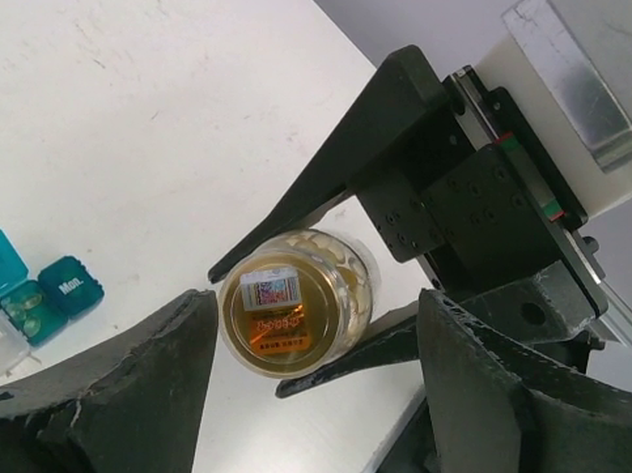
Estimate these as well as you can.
Operator: Estimate the camera's range to the counter at 90,76. [millimetres] Leave out the unit.
Robot: 451
Operator: does the spot at pixel 423,162 exceed 400 millimetres in distance from the camera
Robot: No.
Operator: So how far away from us is the spot at pixel 97,413 in this picture, in millimetres? Leave out the unit.
Robot: 72
